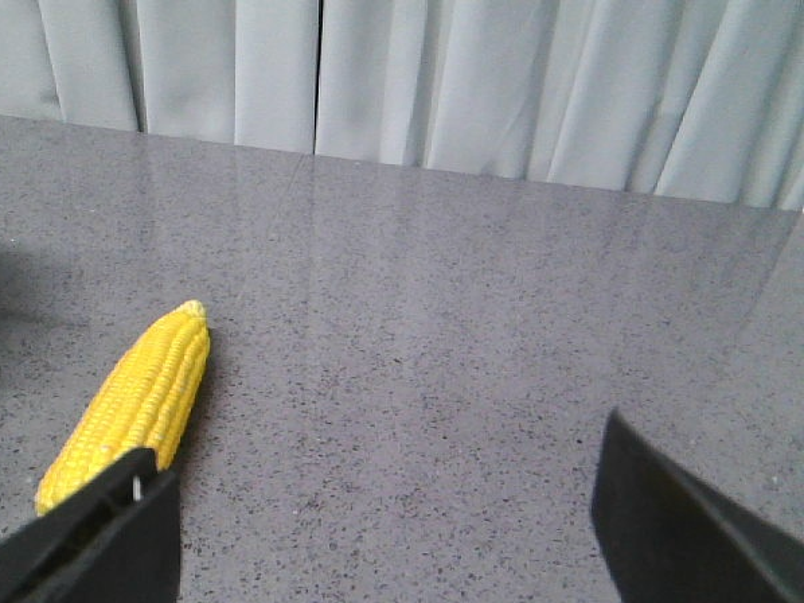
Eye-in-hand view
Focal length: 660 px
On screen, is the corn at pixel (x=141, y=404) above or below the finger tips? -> above
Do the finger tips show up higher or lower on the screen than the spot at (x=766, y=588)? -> higher
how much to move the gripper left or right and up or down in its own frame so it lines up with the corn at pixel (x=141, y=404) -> 11.9 cm left, then 9.1 cm down
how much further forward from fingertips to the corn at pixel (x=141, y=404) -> 19.6 cm
